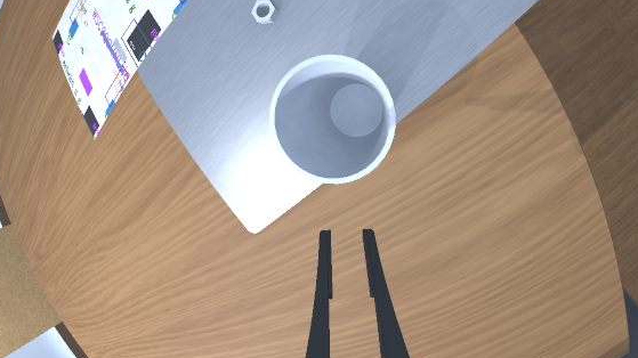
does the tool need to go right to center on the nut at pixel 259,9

no

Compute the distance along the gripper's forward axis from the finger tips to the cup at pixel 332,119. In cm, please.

Roughly 12.6 cm.

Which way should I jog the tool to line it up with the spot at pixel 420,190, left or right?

For the spot at pixel 420,190, it's right.

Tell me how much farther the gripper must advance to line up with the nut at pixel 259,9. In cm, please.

Still 17.6 cm.

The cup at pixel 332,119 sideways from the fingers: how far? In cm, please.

Close to 0.2 cm left.

